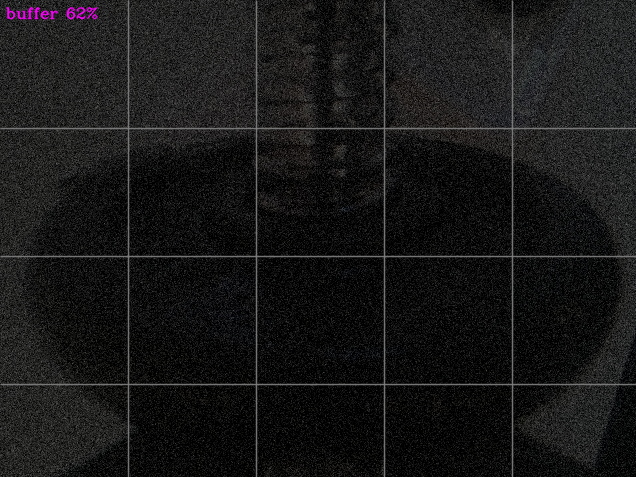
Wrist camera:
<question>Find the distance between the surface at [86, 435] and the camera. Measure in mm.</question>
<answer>about 173 mm</answer>
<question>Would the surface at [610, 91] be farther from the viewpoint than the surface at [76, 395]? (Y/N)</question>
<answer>Y</answer>
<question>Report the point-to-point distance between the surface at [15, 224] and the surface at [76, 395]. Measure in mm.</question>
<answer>about 63 mm</answer>
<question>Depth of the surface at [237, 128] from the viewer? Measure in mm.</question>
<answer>about 203 mm</answer>
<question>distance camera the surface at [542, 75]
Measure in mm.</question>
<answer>about 264 mm</answer>
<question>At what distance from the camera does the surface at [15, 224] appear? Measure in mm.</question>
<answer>about 171 mm</answer>
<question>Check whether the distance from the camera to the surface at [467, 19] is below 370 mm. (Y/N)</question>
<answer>Y</answer>
